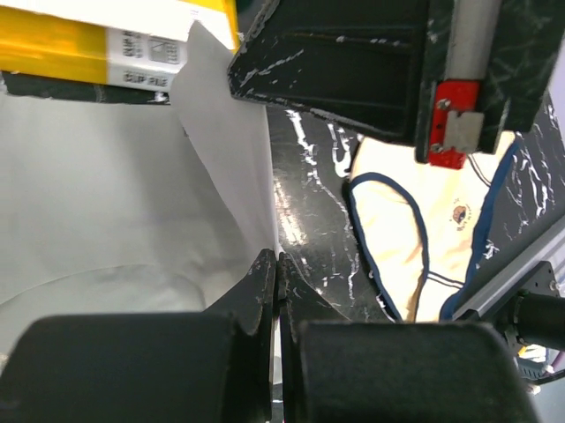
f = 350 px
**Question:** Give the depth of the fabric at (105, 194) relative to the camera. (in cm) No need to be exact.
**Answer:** 23

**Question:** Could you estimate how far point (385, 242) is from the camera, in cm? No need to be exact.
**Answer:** 34

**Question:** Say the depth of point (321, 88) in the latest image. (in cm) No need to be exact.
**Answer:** 11

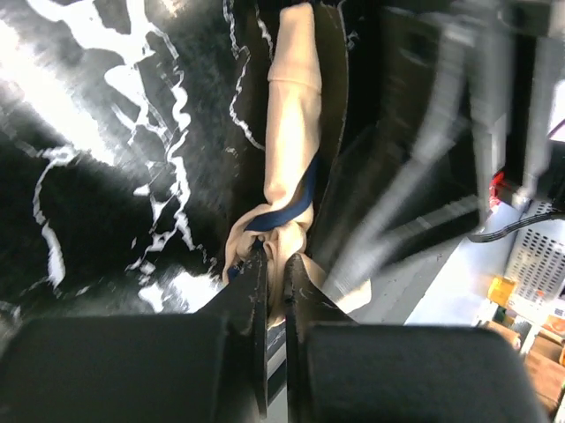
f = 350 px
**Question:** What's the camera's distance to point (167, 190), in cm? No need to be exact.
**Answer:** 12

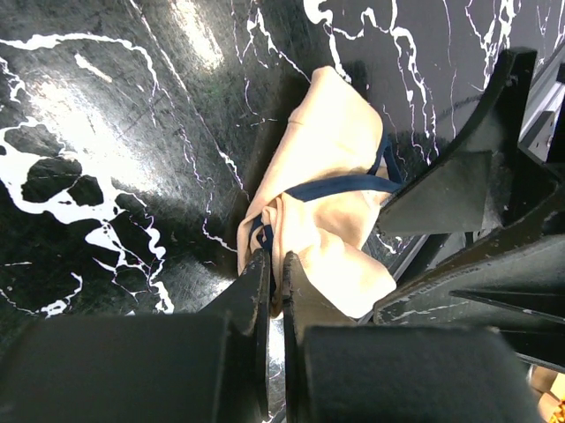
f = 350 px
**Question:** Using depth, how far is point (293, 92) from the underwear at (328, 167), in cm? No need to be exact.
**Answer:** 4

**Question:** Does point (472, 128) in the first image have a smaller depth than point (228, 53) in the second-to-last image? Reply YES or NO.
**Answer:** YES

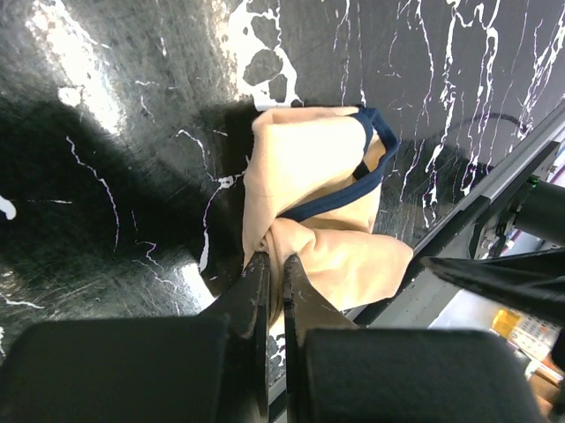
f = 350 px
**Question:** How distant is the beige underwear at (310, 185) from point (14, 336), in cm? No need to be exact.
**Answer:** 11

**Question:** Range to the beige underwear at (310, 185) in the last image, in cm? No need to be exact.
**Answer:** 13

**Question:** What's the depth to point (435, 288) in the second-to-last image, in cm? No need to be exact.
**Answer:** 14

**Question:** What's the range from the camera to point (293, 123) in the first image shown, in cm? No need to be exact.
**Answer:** 30

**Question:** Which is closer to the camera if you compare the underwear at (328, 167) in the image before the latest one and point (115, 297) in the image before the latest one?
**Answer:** point (115, 297) in the image before the latest one

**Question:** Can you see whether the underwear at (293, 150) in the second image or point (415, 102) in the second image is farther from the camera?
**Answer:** underwear at (293, 150) in the second image

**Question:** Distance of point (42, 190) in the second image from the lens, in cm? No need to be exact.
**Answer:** 9

